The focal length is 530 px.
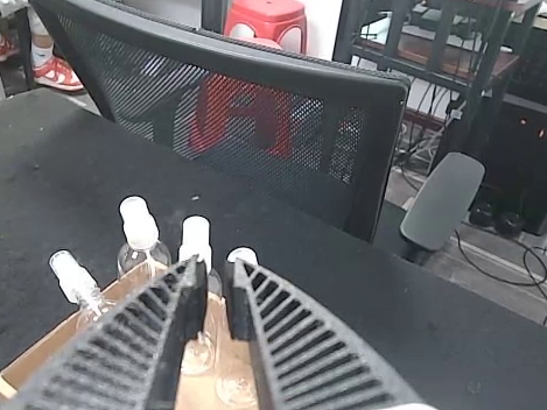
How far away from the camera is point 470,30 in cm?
108.3

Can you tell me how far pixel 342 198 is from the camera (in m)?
0.533

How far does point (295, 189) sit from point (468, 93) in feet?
2.256

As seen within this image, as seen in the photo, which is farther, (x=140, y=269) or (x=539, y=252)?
(x=539, y=252)

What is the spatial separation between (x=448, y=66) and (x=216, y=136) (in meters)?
0.748

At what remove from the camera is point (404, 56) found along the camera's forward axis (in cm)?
113.3

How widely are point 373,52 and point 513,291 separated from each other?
684 millimetres

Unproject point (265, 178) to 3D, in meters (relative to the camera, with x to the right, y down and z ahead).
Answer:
(-0.009, -0.028, 0.559)

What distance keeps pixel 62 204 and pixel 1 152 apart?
0.129 metres

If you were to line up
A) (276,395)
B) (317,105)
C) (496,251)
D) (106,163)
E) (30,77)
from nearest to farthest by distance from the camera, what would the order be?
1. (276,395)
2. (317,105)
3. (106,163)
4. (496,251)
5. (30,77)

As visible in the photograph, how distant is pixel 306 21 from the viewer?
1.900 m

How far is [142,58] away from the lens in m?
0.501

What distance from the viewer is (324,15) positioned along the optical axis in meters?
1.897

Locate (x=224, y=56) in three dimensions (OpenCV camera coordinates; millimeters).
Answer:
(-40, -122, 424)

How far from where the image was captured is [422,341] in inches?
17.77

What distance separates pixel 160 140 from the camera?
0.609 m

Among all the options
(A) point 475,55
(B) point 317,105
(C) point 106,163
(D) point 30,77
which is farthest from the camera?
(D) point 30,77

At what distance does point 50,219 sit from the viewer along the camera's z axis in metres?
0.527

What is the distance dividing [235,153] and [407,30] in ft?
2.573

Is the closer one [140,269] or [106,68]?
[140,269]

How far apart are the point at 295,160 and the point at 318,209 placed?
0.225 ft

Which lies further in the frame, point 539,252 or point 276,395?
point 539,252

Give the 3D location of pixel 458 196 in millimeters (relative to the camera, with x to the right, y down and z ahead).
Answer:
(249, -12, 726)
